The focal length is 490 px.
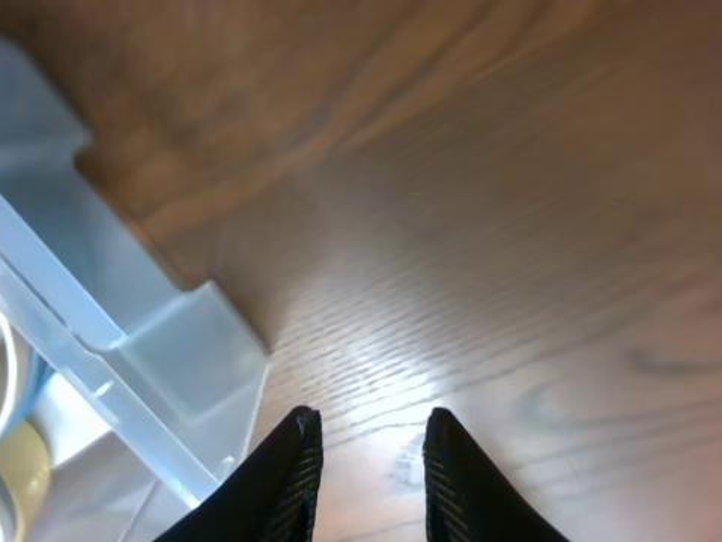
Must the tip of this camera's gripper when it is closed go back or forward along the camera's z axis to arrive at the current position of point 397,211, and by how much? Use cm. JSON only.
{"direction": "forward", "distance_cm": 17.7}

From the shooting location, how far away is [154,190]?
0.278 metres

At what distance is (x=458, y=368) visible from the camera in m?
0.299

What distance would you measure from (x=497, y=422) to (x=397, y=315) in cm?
9.7

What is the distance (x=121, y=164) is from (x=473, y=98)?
19.7cm

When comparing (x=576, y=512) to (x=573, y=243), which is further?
(x=576, y=512)

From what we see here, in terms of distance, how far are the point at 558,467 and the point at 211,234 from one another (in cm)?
26.5

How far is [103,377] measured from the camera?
0.179 metres

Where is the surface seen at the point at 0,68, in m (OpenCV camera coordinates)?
(-0.188, -0.105, 0.254)

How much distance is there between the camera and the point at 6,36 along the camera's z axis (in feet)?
0.845

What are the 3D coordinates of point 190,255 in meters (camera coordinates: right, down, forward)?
(-0.101, -0.009, 0.289)

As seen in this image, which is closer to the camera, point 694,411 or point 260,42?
point 260,42

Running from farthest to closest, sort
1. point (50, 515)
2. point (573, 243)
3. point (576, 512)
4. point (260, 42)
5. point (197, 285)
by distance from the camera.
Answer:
point (50, 515) → point (576, 512) → point (197, 285) → point (573, 243) → point (260, 42)

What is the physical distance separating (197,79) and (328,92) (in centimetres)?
7.0

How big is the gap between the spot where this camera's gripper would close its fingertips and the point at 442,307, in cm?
19.9

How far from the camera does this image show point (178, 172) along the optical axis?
27.4cm

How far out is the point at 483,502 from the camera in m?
0.061

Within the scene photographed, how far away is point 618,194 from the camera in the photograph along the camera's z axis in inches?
10.25

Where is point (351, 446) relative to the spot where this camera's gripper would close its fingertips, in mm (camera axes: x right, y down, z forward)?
(-7, 81, 228)

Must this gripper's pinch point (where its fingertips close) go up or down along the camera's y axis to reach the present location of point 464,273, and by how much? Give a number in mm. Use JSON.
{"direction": "up", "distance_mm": 33}

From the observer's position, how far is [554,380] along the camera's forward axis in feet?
0.975

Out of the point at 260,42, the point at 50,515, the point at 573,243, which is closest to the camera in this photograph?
the point at 260,42

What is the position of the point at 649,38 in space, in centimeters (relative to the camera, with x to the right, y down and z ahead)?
(14.2, -11.5, 23.6)

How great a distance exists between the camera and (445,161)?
0.858ft

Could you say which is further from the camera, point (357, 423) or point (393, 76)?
point (357, 423)

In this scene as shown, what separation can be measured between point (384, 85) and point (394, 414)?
0.650ft

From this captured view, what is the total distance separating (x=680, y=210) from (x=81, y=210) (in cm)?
32.9
